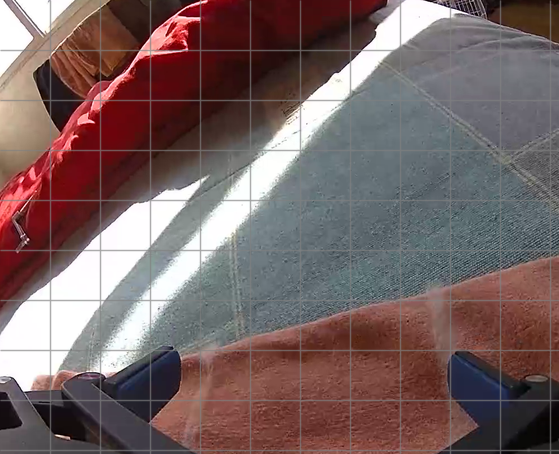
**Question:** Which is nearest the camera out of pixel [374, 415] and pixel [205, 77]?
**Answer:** Of pixel [374, 415] and pixel [205, 77], the one in front from the camera's view is pixel [374, 415].

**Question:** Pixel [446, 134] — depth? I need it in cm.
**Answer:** The camera sees pixel [446, 134] at a depth of 25.9 cm.

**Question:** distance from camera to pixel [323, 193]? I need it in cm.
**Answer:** Pixel [323, 193] sits 28.8 cm from the camera.

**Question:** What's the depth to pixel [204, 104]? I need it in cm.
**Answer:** From the viewpoint of this photo, pixel [204, 104] is 57.1 cm away.

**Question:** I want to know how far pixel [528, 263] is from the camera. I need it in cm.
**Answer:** The distance from the camera to pixel [528, 263] is 15.8 cm.

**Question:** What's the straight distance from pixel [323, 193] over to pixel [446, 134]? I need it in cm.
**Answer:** Pixel [446, 134] lies at a distance from pixel [323, 193] of about 9.5 cm.

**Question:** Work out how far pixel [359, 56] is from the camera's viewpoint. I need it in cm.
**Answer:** Looking through the camera, pixel [359, 56] is about 44.3 cm away.

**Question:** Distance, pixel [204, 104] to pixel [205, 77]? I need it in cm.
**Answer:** Between pixel [204, 104] and pixel [205, 77], the distance is 4.1 cm.

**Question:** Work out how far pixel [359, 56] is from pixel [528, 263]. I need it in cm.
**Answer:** A string stretched from pixel [359, 56] to pixel [528, 263] would measure 35.6 cm.

